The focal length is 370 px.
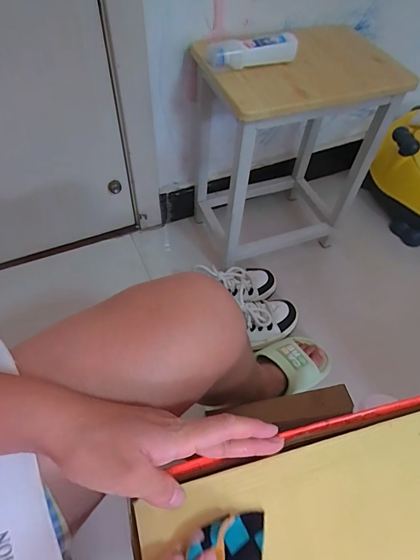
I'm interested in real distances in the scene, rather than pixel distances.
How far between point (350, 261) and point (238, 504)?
899 mm

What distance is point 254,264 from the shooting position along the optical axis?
929mm

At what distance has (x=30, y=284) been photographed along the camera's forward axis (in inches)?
36.38

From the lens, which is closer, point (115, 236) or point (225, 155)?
point (225, 155)

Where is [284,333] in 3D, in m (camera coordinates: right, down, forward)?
(0.160, 0.116, 0.796)

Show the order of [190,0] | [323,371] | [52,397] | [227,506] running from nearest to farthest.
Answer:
[52,397], [227,506], [190,0], [323,371]

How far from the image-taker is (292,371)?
2.241 feet

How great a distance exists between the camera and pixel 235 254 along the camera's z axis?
0.85 meters

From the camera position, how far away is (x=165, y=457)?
0.771ft

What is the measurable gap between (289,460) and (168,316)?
0.14 meters

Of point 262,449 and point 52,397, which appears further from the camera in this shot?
point 262,449

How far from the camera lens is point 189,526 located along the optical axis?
0.836 ft

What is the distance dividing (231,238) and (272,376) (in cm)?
29.7

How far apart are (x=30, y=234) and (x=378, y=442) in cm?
84.3

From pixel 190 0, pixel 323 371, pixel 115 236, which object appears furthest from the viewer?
pixel 115 236

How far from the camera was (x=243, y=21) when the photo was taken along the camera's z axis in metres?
0.68

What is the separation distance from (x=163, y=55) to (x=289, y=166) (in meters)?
0.48

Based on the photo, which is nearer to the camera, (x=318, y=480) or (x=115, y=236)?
(x=318, y=480)

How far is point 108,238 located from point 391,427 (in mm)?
823

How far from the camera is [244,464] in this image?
27.9 cm

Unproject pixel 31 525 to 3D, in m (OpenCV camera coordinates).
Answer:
(-0.115, 0.158, 0.239)

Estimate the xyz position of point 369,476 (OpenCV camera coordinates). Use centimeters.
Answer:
(11.7, 14.4, 27.1)

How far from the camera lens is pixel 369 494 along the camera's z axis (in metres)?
0.27
